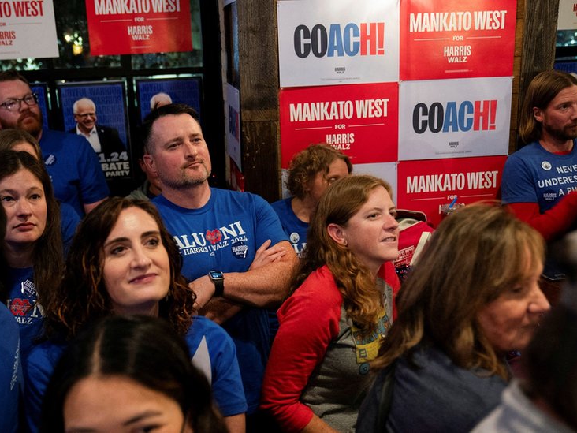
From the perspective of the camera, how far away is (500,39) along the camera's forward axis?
384 cm

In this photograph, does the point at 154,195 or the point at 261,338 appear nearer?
the point at 261,338

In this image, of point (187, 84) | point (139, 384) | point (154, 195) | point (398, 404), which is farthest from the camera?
point (187, 84)

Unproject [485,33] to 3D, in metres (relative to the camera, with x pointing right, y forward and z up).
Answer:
(1.21, 3.81, 1.12)

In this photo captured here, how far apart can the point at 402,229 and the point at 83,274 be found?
6.40 ft

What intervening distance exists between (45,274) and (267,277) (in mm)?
862

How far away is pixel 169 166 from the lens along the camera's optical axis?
2734 mm

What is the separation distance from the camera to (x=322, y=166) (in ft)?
10.8

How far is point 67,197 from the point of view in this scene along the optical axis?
378 centimetres

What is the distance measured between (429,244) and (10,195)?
1671mm

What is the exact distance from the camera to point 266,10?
347 centimetres

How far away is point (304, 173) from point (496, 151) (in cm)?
145

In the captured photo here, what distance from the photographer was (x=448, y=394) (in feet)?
4.49

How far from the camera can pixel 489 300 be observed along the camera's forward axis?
1483mm

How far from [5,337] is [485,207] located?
1.36 m

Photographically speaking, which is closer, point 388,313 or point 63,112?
point 388,313

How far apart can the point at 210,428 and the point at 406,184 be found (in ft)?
9.39

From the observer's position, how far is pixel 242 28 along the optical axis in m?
3.49

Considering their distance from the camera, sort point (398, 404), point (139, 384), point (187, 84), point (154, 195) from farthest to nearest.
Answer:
point (187, 84)
point (154, 195)
point (398, 404)
point (139, 384)

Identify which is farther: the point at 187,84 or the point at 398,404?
the point at 187,84

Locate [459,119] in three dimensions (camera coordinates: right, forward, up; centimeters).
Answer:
(107, 389, 61)

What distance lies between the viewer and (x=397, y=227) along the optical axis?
7.66 feet

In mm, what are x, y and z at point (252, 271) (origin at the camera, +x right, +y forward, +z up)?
(-148, 2519, -227)
